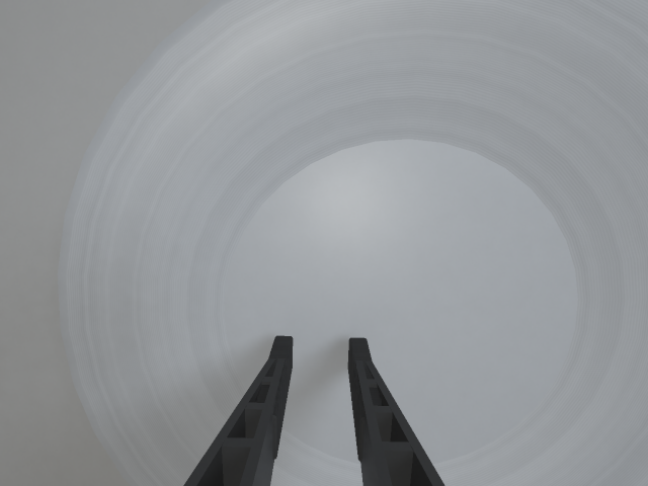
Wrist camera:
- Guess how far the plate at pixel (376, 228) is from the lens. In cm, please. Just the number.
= 12.5
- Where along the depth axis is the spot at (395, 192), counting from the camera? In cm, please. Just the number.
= 12.2
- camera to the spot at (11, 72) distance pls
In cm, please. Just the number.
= 12.3
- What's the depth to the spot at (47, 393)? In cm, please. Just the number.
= 15.1
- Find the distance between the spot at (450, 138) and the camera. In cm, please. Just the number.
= 11.6
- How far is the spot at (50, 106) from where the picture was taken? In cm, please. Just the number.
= 12.5
